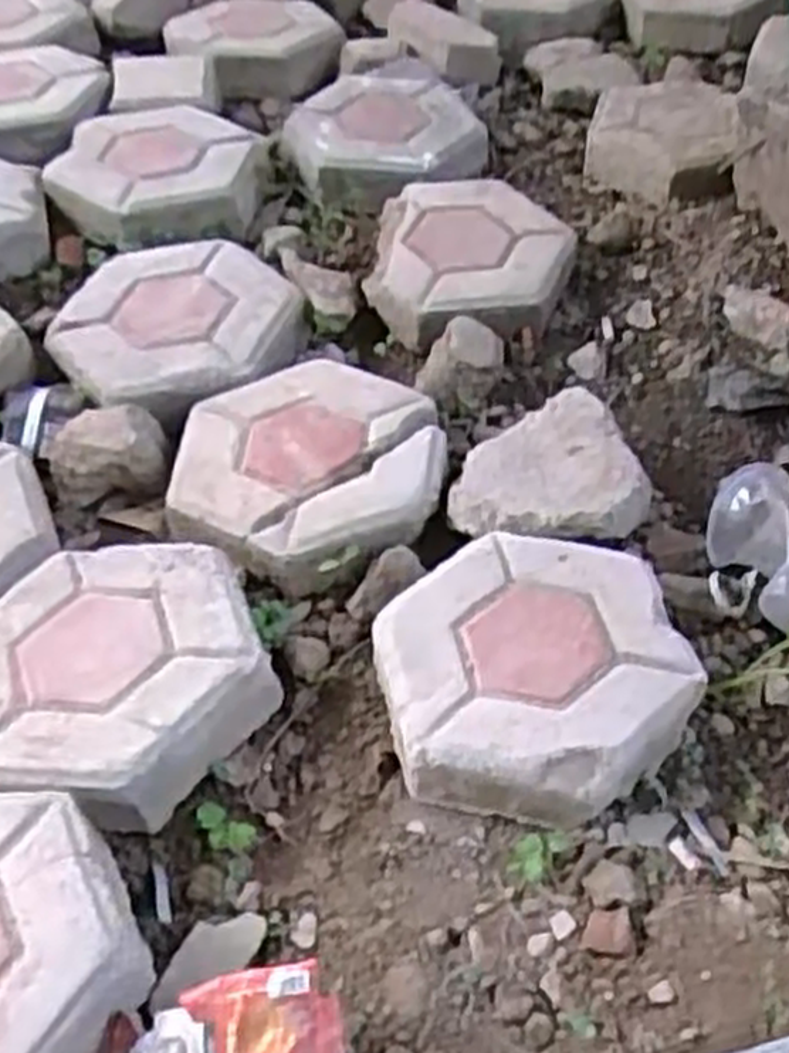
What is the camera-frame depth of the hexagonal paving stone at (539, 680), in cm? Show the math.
Edge pixels: (377, 680), (708, 680)
True span parallel to the image plane ≈ 22.4 cm
Span in pixels = 708 - 377 = 331 px
Focal length ≈ 1100 px
Depth = focal length * true span / span in pixels = 1100 * 22.4 / 331 = 74.4 cm
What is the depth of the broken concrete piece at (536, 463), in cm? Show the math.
Edge pixels: (448, 491), (651, 491)
True span parallel to the image plane ≈ 15.9 cm
Span in pixels = 651 - 448 = 203 px
Depth = focal length * true span / span in pixels = 1100 * 15.9 / 203 = 86.2 cm
